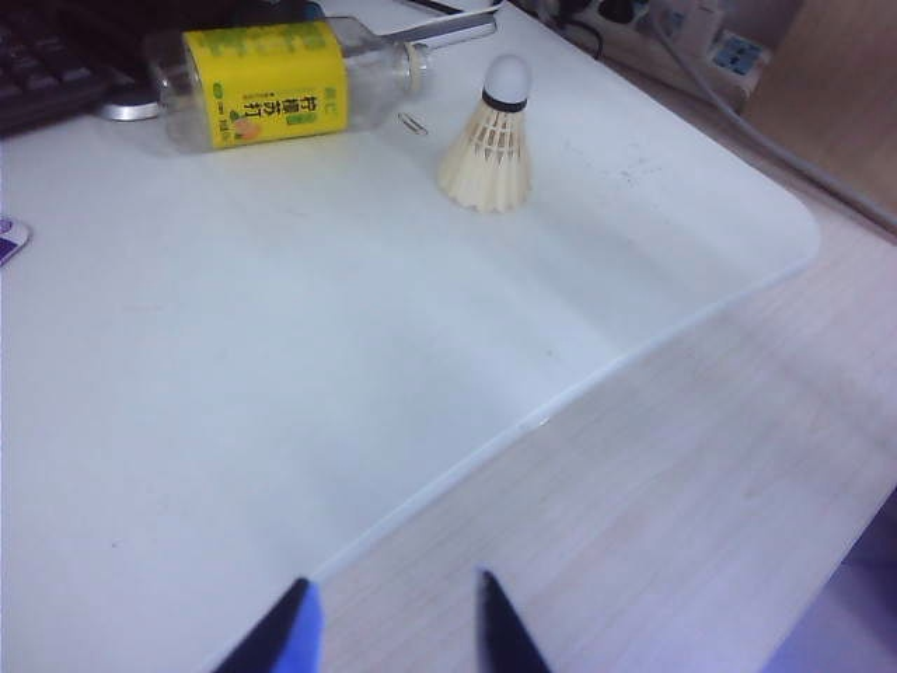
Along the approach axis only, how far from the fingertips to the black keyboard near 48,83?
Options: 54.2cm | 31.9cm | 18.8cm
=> 31.9cm
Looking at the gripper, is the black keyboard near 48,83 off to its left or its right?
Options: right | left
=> left
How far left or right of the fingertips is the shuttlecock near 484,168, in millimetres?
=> 20mm to the right
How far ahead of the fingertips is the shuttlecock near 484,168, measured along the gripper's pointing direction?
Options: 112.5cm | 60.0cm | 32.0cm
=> 32.0cm
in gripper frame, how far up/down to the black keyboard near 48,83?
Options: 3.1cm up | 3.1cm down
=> 3.1cm up
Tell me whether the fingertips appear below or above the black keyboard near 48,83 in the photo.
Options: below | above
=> below
